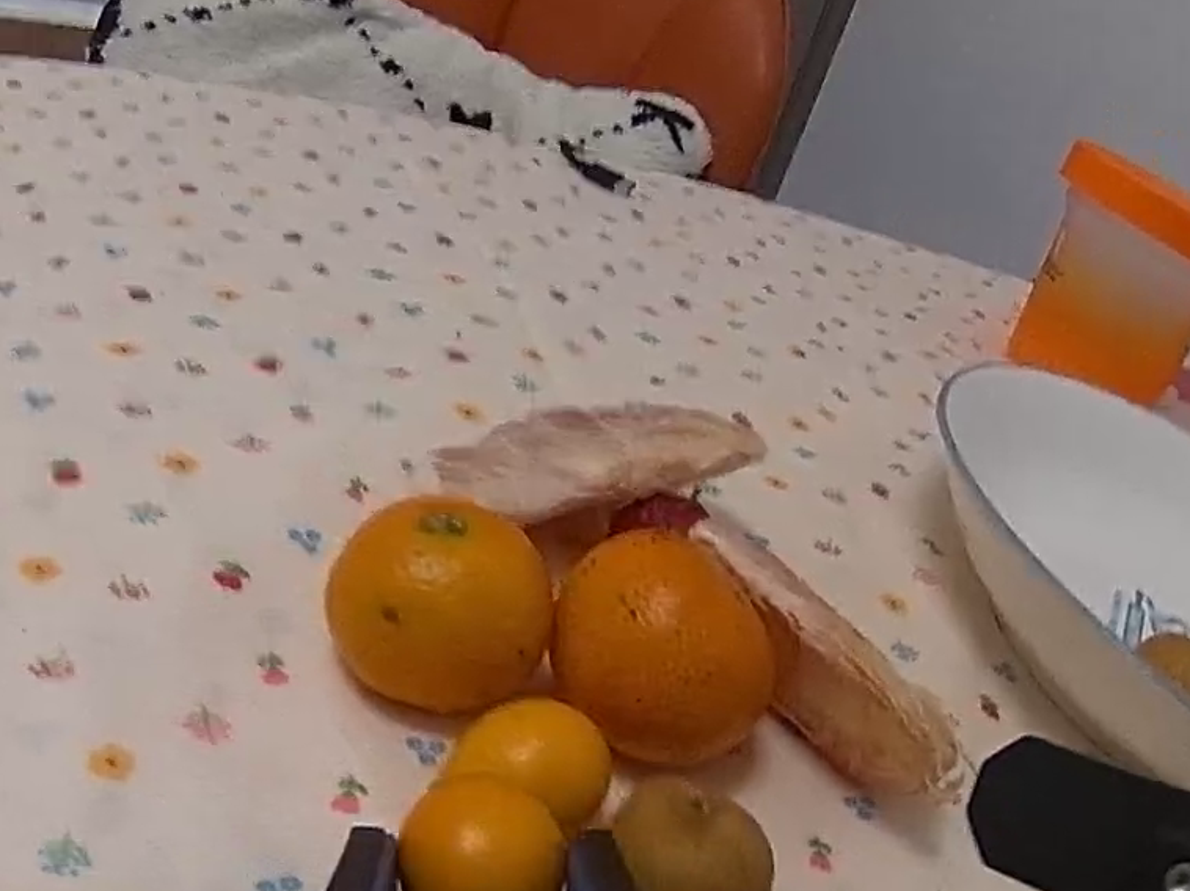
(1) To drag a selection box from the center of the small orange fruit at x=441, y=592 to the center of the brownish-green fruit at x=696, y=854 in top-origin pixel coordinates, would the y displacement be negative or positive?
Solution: positive
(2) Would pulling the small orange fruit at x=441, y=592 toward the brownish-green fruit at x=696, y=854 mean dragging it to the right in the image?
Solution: yes
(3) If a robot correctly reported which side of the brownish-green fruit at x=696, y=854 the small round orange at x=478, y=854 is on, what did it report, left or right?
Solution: left
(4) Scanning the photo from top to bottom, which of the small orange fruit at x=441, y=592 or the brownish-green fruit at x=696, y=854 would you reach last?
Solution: the brownish-green fruit
